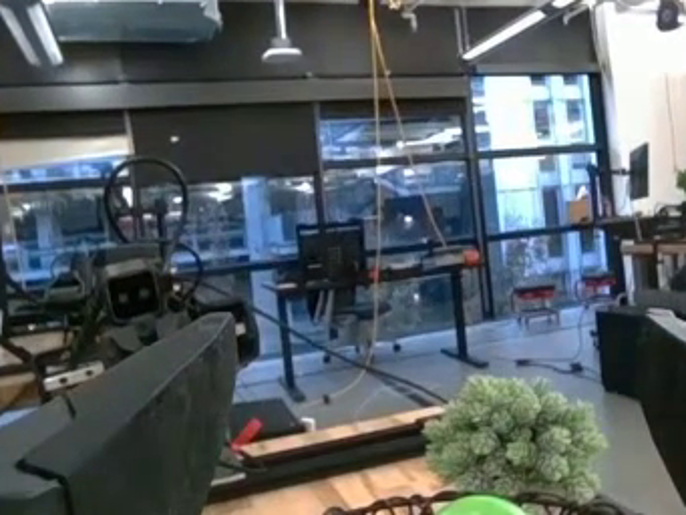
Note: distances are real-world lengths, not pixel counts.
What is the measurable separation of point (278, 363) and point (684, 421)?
386.0cm

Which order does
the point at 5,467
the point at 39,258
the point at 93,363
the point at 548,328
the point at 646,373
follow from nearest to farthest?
1. the point at 5,467
2. the point at 646,373
3. the point at 93,363
4. the point at 39,258
5. the point at 548,328

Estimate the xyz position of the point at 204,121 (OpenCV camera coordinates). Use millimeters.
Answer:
(-768, -761, 3672)

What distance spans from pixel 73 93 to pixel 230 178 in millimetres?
906

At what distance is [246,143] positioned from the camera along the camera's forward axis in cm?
375.1

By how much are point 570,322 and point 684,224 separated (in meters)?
1.313

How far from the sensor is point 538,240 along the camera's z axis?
4.402 metres

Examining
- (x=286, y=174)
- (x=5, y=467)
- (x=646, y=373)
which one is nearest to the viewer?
(x=5, y=467)

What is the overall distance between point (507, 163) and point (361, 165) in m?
1.054

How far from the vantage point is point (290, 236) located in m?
3.845

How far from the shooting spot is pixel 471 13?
4240mm

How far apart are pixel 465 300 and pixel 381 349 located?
2.177 ft

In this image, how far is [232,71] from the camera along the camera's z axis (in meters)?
3.696

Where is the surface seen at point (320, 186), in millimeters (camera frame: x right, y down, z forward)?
(-126, -430, 3907)

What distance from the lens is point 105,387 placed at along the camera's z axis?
0.081 metres

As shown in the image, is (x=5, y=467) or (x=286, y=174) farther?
(x=286, y=174)

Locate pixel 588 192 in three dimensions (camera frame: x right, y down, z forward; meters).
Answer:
(1.743, -0.465, 4.497)

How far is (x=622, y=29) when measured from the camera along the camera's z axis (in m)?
4.068

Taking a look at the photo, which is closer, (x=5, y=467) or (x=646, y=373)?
(x=5, y=467)

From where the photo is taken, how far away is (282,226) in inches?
150.68

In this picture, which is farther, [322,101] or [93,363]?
[322,101]

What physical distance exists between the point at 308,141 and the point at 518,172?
1476 millimetres

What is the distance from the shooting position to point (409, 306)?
4120 millimetres
